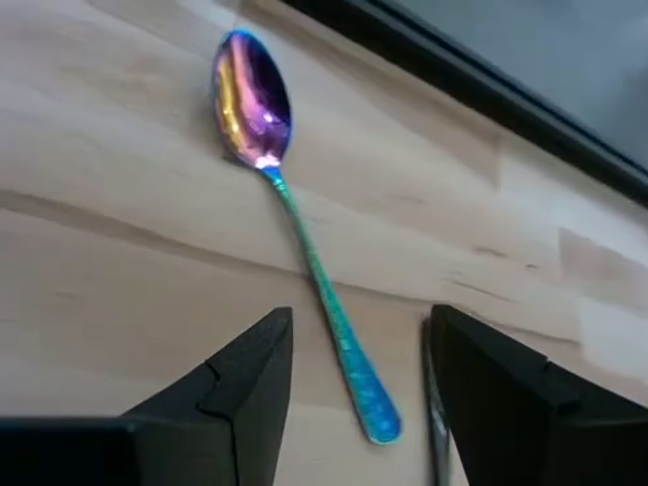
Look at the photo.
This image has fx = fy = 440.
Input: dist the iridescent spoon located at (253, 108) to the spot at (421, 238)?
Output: In the real scene, the iridescent spoon located at (253, 108) and the spot at (421, 238) are separated by 0.104 m, point to point.
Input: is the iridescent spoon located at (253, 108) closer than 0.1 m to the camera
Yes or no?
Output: No.
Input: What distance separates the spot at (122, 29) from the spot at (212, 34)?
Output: The direct distance between the spot at (122, 29) and the spot at (212, 34) works out to 0.038 m.
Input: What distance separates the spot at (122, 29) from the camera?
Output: The spot at (122, 29) sits 0.174 m from the camera.
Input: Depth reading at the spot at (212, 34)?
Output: The spot at (212, 34) has a depth from the camera of 0.194 m.
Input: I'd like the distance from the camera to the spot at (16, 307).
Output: The camera sees the spot at (16, 307) at a depth of 0.133 m.
